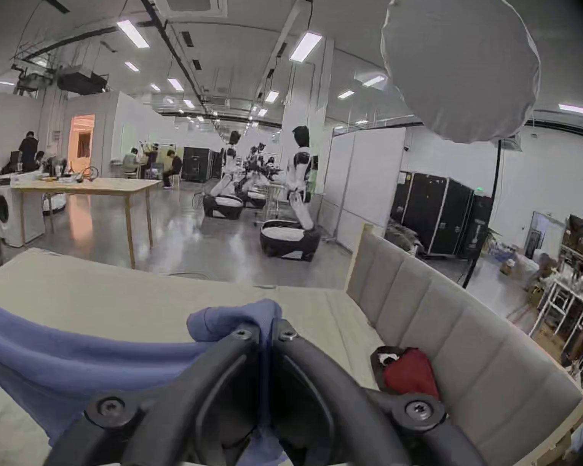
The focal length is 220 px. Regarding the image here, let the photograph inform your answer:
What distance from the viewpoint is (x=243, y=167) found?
11.466 ft

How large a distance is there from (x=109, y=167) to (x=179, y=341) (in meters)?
6.869

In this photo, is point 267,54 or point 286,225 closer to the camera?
point 286,225

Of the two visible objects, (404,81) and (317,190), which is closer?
(404,81)

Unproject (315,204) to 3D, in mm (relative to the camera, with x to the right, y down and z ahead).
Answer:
(458, -538, 4061)

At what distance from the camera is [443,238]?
10.747 feet

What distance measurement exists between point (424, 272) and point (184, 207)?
169.35 inches

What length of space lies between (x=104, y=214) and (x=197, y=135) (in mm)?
4938

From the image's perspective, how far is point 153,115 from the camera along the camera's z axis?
6.052m

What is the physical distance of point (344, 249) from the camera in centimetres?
319.2

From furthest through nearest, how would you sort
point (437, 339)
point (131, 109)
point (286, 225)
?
1. point (131, 109)
2. point (286, 225)
3. point (437, 339)

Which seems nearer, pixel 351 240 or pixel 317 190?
pixel 351 240

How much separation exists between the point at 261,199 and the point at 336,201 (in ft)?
6.170

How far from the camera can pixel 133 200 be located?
3.952 m

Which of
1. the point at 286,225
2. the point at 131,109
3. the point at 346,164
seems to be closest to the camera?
the point at 286,225

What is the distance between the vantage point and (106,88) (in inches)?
152.04

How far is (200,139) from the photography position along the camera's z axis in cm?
664.2

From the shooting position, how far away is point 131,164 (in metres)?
4.784

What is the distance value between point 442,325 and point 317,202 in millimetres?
3647

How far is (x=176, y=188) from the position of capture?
5.711 m

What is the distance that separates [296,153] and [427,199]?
8.785ft

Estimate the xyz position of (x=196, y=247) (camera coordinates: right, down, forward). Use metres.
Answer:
(-1.112, 0.174, 2.375)

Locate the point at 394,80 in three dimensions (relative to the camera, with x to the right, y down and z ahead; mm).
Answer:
(569, -795, 880)
